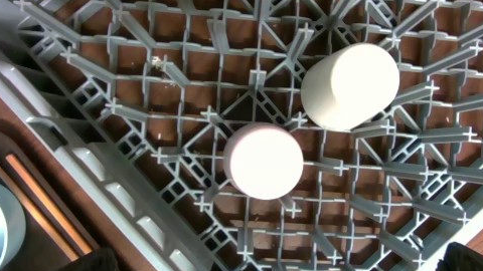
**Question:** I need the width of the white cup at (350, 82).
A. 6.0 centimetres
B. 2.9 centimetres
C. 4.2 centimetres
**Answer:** A

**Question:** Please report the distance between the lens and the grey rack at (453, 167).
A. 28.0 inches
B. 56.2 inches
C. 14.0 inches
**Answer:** C

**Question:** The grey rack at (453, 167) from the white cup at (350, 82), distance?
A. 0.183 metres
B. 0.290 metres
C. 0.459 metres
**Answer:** A

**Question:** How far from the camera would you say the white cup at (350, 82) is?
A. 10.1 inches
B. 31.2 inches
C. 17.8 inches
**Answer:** A

